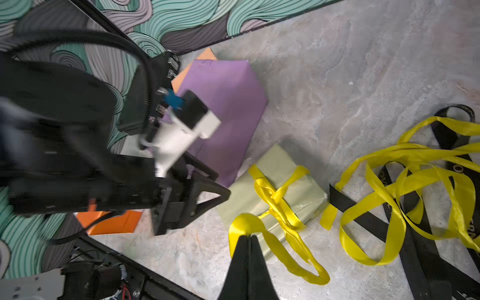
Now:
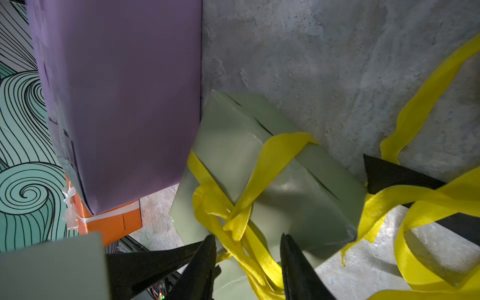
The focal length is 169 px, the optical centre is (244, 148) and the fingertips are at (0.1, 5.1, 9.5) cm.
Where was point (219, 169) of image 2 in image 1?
[271, 173]
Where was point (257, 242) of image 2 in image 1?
[285, 204]
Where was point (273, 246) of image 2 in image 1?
[293, 206]
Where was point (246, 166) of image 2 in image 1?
[286, 174]
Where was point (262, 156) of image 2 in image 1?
[295, 171]
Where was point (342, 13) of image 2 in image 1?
[325, 136]
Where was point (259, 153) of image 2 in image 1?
[293, 170]
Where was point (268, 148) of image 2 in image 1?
[297, 168]
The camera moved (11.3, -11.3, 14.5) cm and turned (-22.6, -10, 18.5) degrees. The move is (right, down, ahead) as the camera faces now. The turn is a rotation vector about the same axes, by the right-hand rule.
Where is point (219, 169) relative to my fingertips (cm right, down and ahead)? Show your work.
Match in image 1: (271, 173)
Lens distortion: small
With the camera's turn undone = (271, 173) rotated by (22.6, 10, -18.5) degrees = (300, 90)
Parallax in x = 300 - 219 = 81 px
Pixels from centre = 300 - 244 = 56 px
Depth = (focal length * move right - pixels from centre * move ahead) / parallax = (169 * 11.3 - 56 * 14.5) / 81 = (1909.7 - 812) / 81 = 1097.7 / 81 = 13.6 cm
Right of the camera = (x - centre x) * depth / focal length = (219 - 244) * 13.6 / 169 = -2.0 cm
Down from the camera = (y - centre y) * depth / focal length = (169 - 148) * 13.6 / 169 = 1.7 cm
Offset = (right, down, depth) - fingertips = (-2.0, 1.7, 13.6) - (0.1, 5.1, 9.5) = (-2.1, -3.4, 4.1) cm
Is that point where the fingertips would close? no
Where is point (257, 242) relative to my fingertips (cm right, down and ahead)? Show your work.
Match in image 1: (285, 204)
Lens distortion: small
With the camera's turn undone = (285, 204) rotated by (22.6, 10, -18.5) degrees = (321, 117)
Parallax in y = 117 - 242 = -125 px
Pixels from centre = 117 - 148 = -31 px
Depth = (focal length * move down - pixels from centre * move ahead) / parallax = (169 * (-11.3) - (-31) * 14.5) / (-125) = (-1909.7 - (-449.5)) / (-125) = -1460.2 / (-125) = 11.7 cm
Right of the camera: about 0.9 cm
Down from the camera: about 6.1 cm
Offset = (right, down, depth) - fingertips = (0.9, 6.1, 11.7) - (0.1, 5.1, 9.5) = (0.8, 1.0, 2.2) cm
Is that point where the fingertips would close? no
